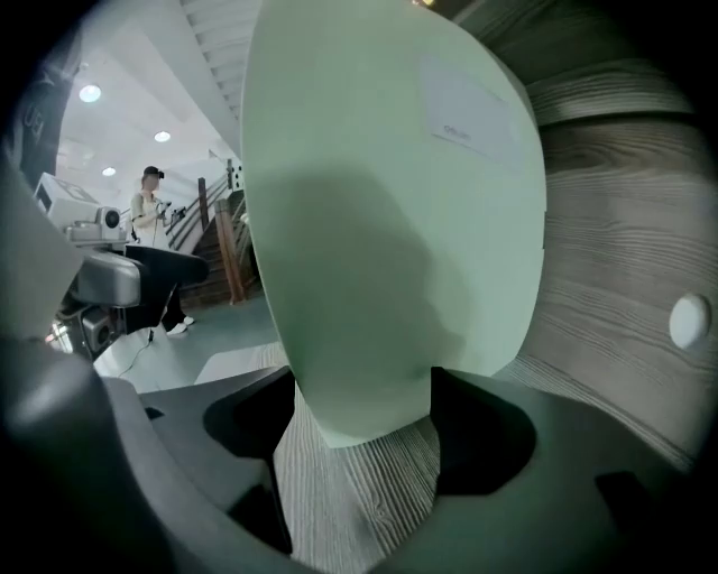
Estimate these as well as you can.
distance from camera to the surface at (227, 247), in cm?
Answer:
Roughly 186.7 cm from the viewpoint.
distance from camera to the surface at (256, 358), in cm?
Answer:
Roughly 23.3 cm from the viewpoint.
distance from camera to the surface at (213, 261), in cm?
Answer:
Roughly 196.5 cm from the viewpoint.
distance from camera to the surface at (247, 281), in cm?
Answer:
Roughly 232.0 cm from the viewpoint.
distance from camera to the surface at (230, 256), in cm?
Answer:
Roughly 190.2 cm from the viewpoint.
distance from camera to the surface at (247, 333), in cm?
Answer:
Roughly 145.6 cm from the viewpoint.
